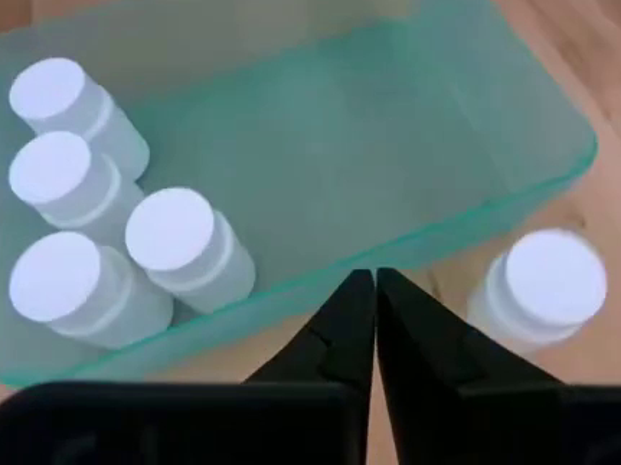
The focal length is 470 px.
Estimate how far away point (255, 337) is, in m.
0.231
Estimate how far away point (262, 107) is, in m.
0.294
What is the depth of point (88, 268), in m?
0.174
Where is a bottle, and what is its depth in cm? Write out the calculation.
Position in the image: (538, 297)
Endpoints: (501, 255), (576, 330)
Apparent size = sqrt((576 - 501)^2 + (330 - 255)^2) = 106 px
Actual size ≈ 3.5 cm
Depth = focal length * actual size / apparent size = 470 * 3.5 / 106 = 15.5 cm
